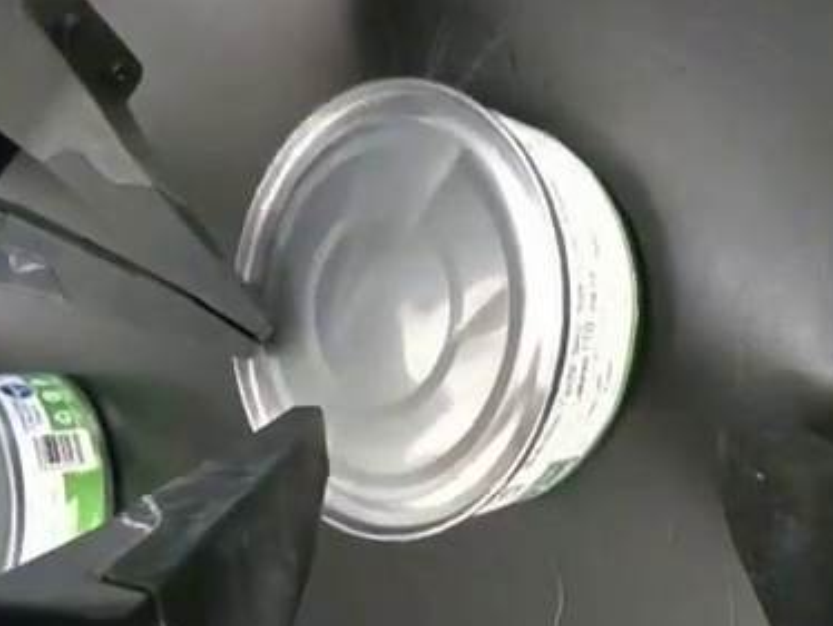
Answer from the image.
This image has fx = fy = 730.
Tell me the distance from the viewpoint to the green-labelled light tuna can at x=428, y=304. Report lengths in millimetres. 137 mm.
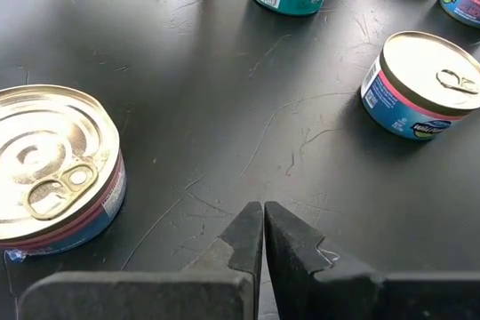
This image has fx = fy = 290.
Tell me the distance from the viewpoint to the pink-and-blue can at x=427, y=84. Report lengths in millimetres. 206 mm.
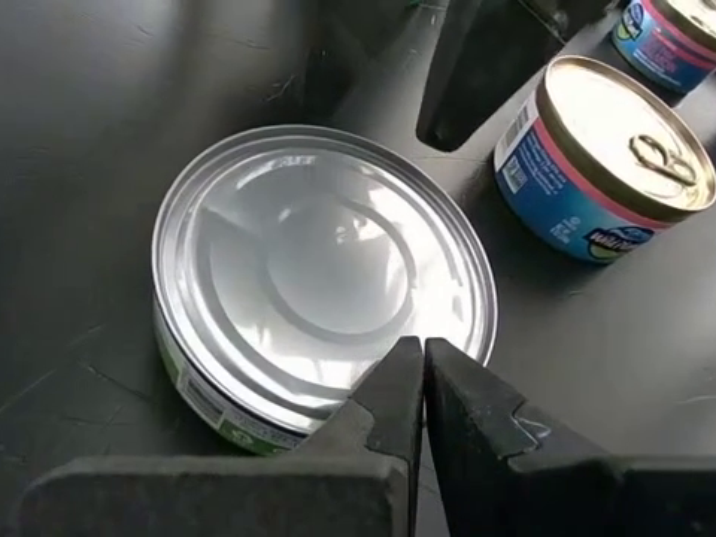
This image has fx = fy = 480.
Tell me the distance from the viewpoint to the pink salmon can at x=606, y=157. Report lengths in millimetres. 179 mm.
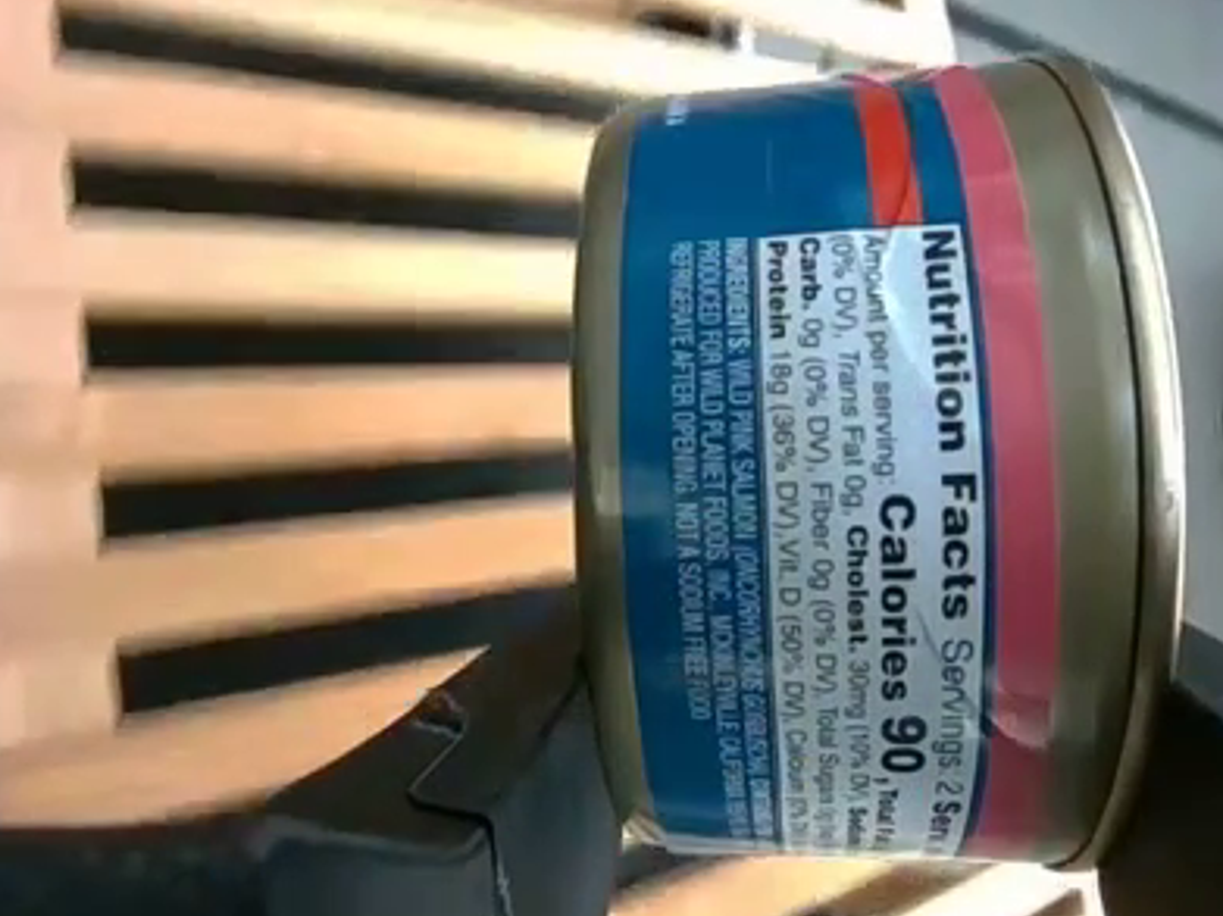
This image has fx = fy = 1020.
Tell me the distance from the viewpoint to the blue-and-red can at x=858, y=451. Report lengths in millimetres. 76 mm.
